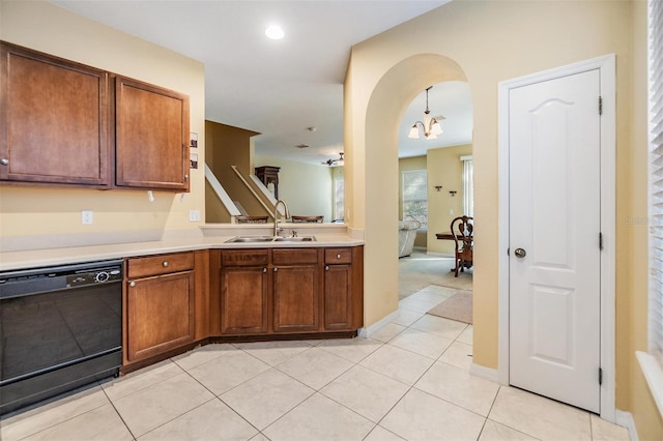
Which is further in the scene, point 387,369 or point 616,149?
point 387,369

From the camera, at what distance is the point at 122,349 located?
205 centimetres

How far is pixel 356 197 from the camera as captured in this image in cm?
284

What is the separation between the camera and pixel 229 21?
2.41m

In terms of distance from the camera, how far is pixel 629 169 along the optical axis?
1.56 meters

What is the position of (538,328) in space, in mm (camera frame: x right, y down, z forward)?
(1336, 700, 1846)

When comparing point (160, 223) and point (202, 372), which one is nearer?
point (202, 372)

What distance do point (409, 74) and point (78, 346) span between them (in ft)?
11.0

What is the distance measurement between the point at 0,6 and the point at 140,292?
222 cm

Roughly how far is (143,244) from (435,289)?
3.80 meters

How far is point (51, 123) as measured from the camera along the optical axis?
2023 millimetres

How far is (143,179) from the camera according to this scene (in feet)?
8.02

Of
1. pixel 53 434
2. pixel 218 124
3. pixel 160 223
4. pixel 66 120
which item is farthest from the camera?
pixel 218 124

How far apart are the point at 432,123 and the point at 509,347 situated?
3.08 metres

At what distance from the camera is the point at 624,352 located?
5.19 feet

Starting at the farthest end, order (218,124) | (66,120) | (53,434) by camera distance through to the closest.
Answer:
(218,124)
(66,120)
(53,434)

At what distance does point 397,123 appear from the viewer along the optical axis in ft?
10.5

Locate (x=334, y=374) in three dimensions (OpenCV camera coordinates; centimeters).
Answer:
(2, 113, 210)

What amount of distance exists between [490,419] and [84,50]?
155 inches

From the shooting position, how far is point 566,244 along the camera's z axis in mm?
1746

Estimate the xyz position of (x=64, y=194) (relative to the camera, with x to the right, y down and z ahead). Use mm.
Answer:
(-2104, -208, 2252)

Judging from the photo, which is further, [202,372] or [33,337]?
[202,372]

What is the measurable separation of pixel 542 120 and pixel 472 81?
21.8 inches
